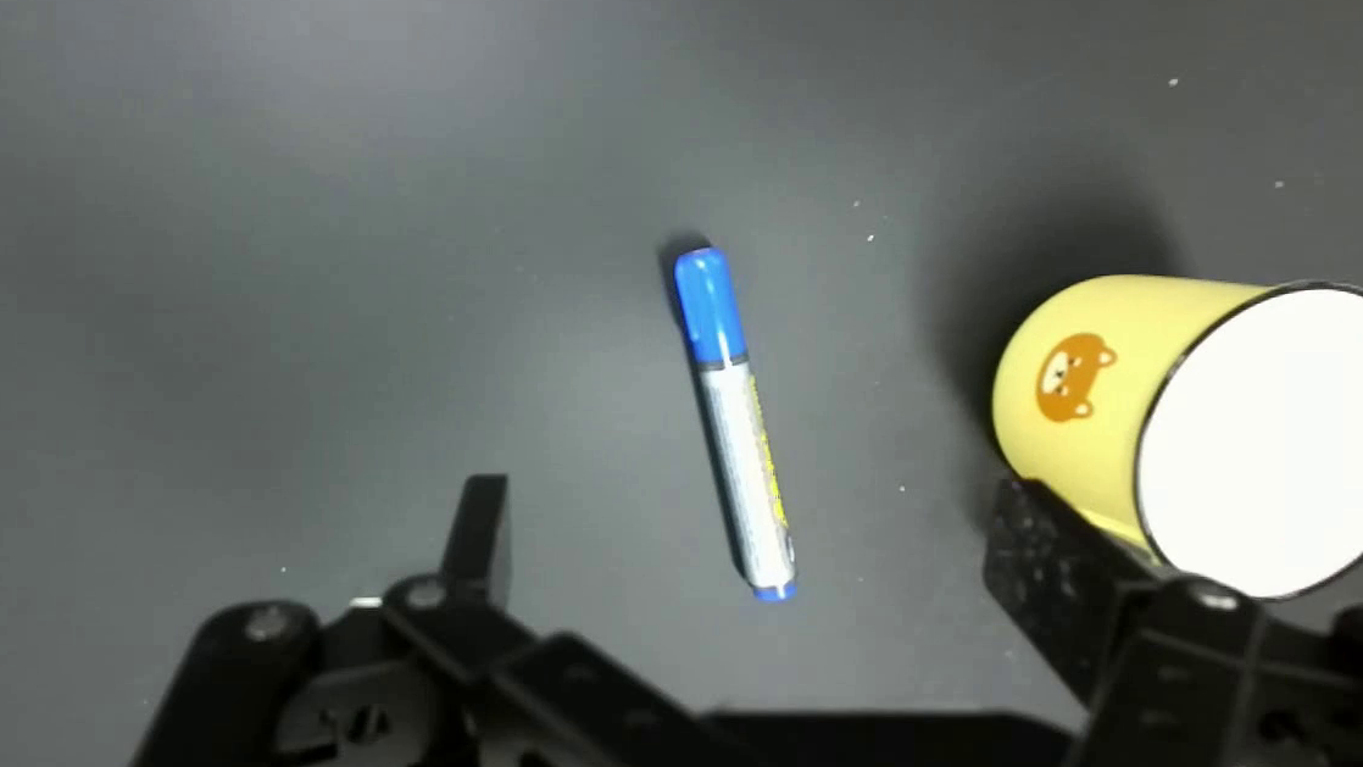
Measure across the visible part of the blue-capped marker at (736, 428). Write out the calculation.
Physical size ≈ 13.2 cm
Opposite edges: (695, 250), (776, 600)
Apparent size = √((776 − 695)² + (600 − 250)²) = 359 px
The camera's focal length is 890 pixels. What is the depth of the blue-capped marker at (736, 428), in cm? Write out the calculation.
Depth = focal length × physical size / apparent size = 890 × 13.2 / 359 = 32.7 cm
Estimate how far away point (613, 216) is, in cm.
30.5
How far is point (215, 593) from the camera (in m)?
0.316
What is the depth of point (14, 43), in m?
0.270
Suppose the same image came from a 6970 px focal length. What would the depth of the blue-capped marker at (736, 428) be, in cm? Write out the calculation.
Depth = focal length × physical size / apparent size = 6970 × 13.2 / 359 = 256.3 cm
